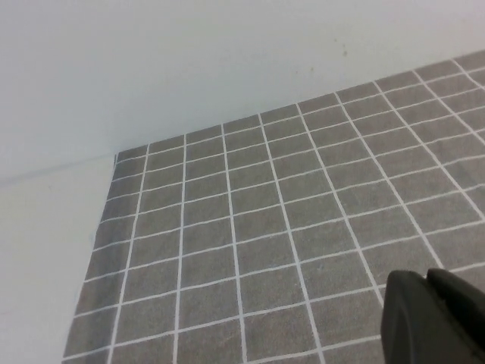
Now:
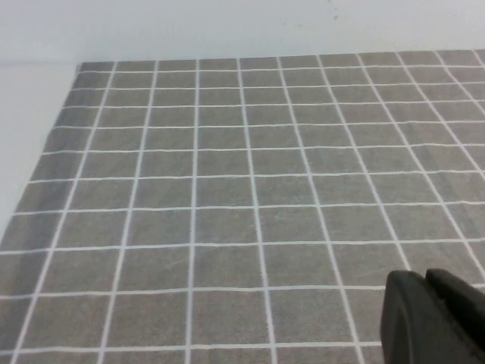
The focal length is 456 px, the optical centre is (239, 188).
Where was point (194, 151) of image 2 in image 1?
[230, 217]
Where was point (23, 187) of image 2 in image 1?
[79, 288]
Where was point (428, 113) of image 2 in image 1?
[456, 126]
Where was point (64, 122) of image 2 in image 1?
[110, 215]
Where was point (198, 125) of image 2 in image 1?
[231, 190]
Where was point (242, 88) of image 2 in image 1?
[267, 142]
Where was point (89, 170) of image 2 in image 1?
[136, 257]
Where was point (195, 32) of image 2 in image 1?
[213, 100]
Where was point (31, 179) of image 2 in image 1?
[86, 278]
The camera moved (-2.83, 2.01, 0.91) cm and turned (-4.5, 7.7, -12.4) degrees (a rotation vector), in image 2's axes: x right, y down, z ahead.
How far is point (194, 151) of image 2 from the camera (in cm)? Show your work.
Match in image 1: (230, 217)
Lens distortion: small
With the camera's turn undone = (230, 217) rotated by (4.5, -7.7, 12.4) degrees = (166, 172)
Disparity in x = 166 - 194 = -28 px
Pixels from centre = 166 - 239 = -73 px
Depth = (focal length * move right - pixels from centre * move ahead) / disparity = (456 * (-2.83) - (-73) * 0.91) / (-28) = (-1290.48 - (-66.43)) / (-28) = -1224.05 / (-28) = 43.7 cm
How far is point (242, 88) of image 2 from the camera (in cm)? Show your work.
Match in image 1: (267, 142)
Lens distortion: small
With the camera's turn undone = (267, 142) rotated by (4.5, -7.7, 12.4) degrees = (219, 106)
Disparity in x = 219 - 242 = -23 px
Pixels from centre = 219 - 239 = -20 px
Depth = (focal length * move right - pixels from centre * move ahead) / disparity = (456 * (-2.83) - (-20) * 0.91) / (-23) = (-1290.48 - (-18.2)) / (-23) = -1272.28 / (-23) = 55.3 cm
